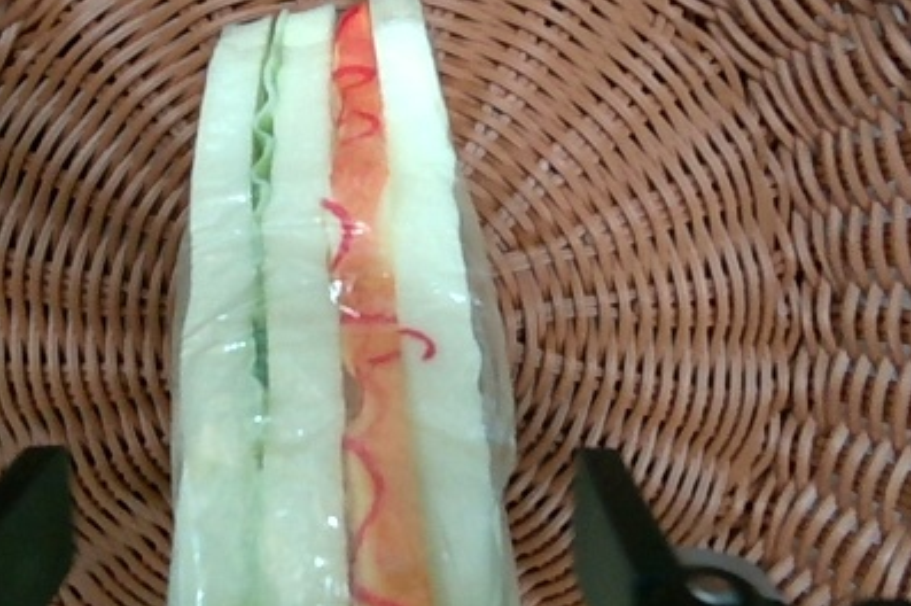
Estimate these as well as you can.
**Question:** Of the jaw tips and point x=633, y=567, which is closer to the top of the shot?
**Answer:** The jaw tips

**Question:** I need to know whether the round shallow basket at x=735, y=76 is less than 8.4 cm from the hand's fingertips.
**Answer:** No

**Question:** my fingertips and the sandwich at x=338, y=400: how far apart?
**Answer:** 3.4 cm

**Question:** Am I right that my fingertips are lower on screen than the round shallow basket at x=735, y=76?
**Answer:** Yes

